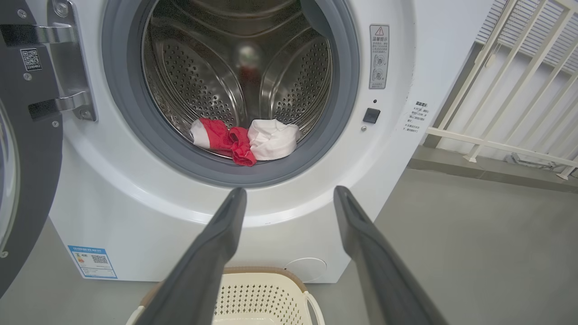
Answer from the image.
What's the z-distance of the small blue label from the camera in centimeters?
It's about 40.7 cm away.
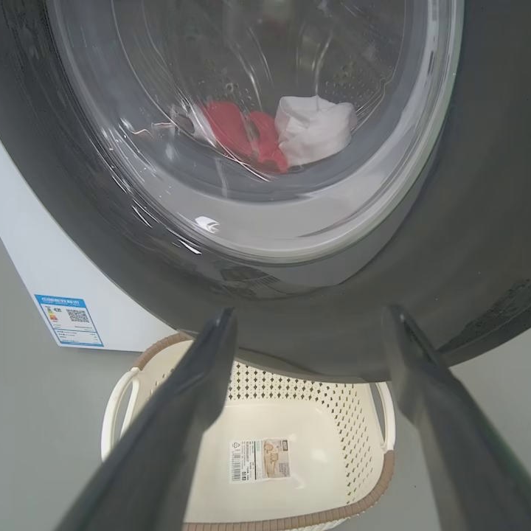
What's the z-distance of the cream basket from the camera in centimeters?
It's about 51.8 cm away.
